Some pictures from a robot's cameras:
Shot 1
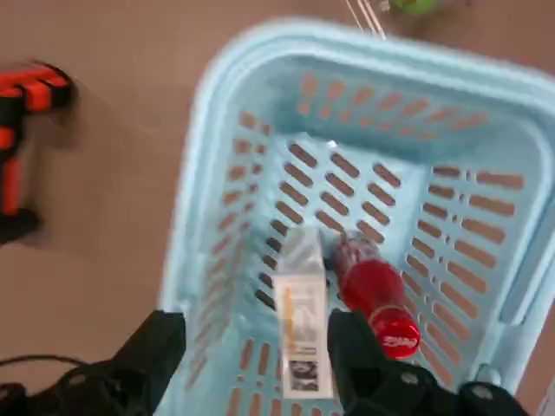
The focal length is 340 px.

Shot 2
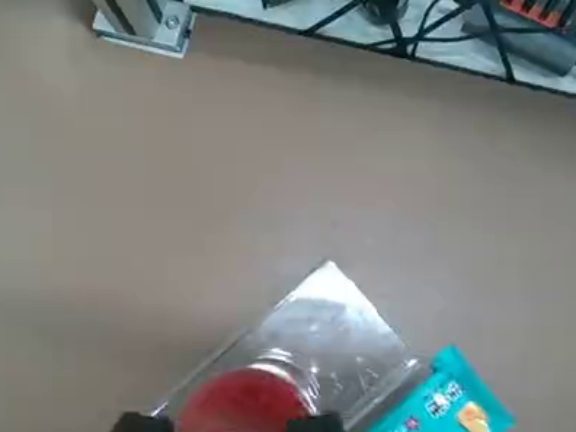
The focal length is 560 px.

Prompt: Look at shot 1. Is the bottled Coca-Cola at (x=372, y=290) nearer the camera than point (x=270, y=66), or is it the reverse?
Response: point (x=270, y=66)

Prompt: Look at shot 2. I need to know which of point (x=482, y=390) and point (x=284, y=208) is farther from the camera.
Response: point (x=284, y=208)

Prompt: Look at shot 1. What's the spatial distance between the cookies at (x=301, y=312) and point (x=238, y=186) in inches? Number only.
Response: 4.3

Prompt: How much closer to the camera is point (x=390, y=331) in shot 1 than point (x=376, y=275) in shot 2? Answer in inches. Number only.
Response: 9.9

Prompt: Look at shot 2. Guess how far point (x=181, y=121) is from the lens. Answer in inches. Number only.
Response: 19.4

